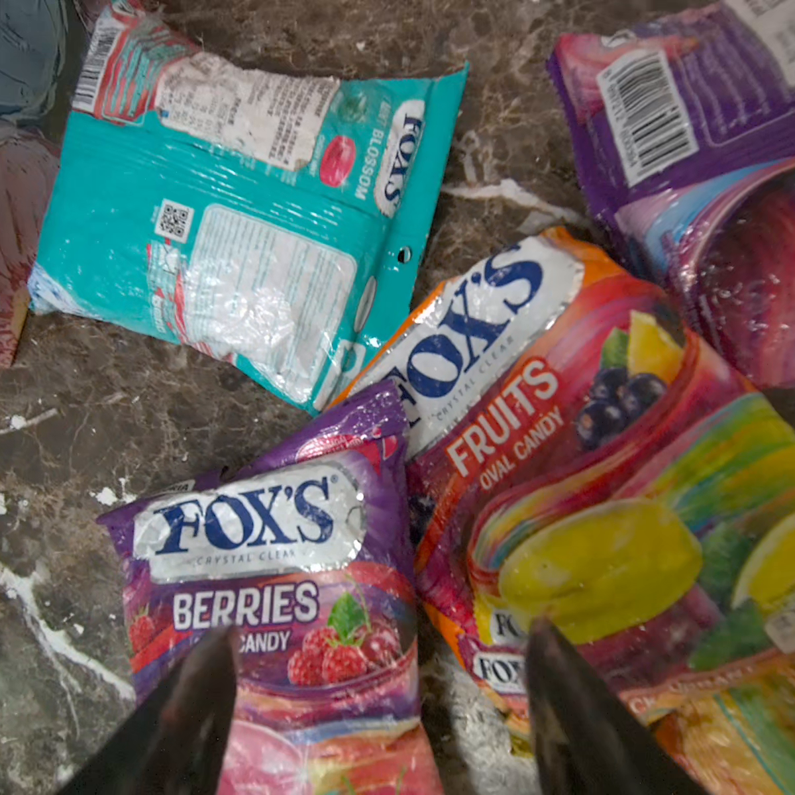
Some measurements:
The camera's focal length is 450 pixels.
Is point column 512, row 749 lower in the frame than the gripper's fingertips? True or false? True
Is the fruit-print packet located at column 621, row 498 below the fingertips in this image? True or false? False
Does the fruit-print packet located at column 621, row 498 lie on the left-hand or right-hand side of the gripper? Right
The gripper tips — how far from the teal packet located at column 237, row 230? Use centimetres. 13.7 centimetres
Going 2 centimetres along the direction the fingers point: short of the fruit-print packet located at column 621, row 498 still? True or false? True
